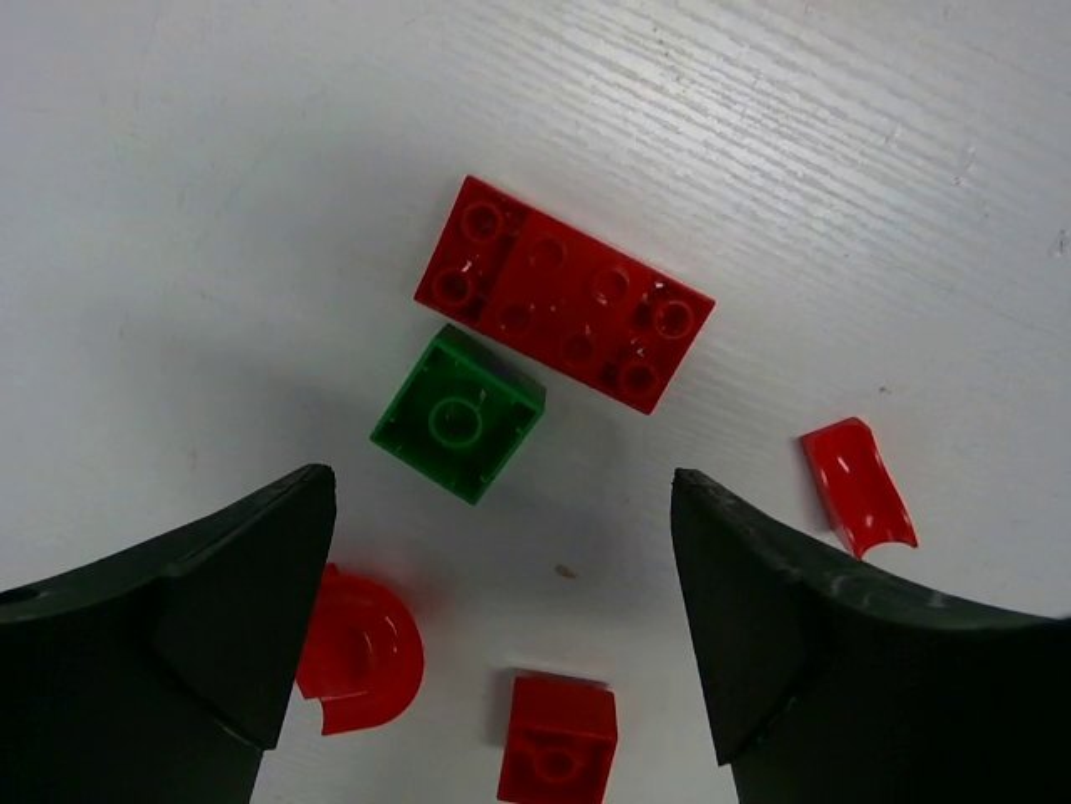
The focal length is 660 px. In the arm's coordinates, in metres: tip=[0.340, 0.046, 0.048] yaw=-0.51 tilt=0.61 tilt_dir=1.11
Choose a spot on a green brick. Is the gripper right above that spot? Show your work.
Green brick: pixel (457, 414)
Going straight down, the gripper lands at: (503, 461)
Offset right in the picture ≈ -0.012 m
Offset up in the picture ≈ 0.011 m
Picture right, in the arm's axes = (cos(yaw), sin(yaw)) = (cos(-0.51), sin(-0.51)) = (0.873, -0.488)
Picture up, in the arm's axes = (-sin(yaw), cos(yaw)) = (0.488, 0.873)
Move = offset right × picture right + offset up × picture up = -0.012 × (0.873, -0.488) + 0.011 × (0.488, 0.873) = (-0.005, 0.015) m
Target = tip + move = (0.340, 0.046) + (-0.005, 0.015) = (0.335, 0.061) m
Distance to move = √((-0.005)² + 0.015²) = 0.016 m
Lined up (within 0.02 m)? 0.016 < 0.02, so yes
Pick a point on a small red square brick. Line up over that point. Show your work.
Small red square brick: pixel (556, 759)
Going straight down, the gripper lands at: (503, 461)
Offset right in the picture ≈ 0.015 m
Offset up in the picture ≈ -0.097 m
Picture right, in the arm's axes = (cos(yaw), sin(yaw)) = (cos(-0.51), sin(-0.51)) = (0.873, -0.488)
Picture up, in the arm's axes = (-sin(yaw), cos(yaw)) = (0.488, 0.873)
Move = offset right × picture right + offset up × picture up = 0.015 × (0.873, -0.488) + (-0.097) × (0.488, 0.873) = (-0.034, -0.092) m
Target = tip + move = (0.340, 0.046) + (-0.034, -0.092) = (0.306, -0.046) m
Distance to move = √((-0.034)² + (-0.092)²) = 0.098 m
Already lined up (within 0.02 m)? 0.098 ≥ 0.02, so no
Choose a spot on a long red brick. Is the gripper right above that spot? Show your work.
Long red brick: pixel (564, 317)
Going straight down, the gripper lands at: (503, 461)
Offset right in the picture ≈ 0.015 m
Offset up in the picture ≈ 0.035 m
Picture right, in the arm's axes = (cos(yaw), sin(yaw)) = (cos(-0.51), sin(-0.51)) = (0.873, -0.488)
Picture up, in the arm's axes = (-sin(yaw), cos(yaw)) = (0.488, 0.873)
Move = offset right × picture right + offset up × picture up = 0.015 × (0.873, -0.488) + 0.035 × (0.488, 0.873) = (0.030, 0.023) m
Target = tip + move = (0.340, 0.046) + (0.030, 0.023) = (0.370, 0.069) m
Distance to move = √(0.030² + 0.023²) = 0.038 m
Lined up (within 0.02 m)? 0.038 ≥ 0.02, so no
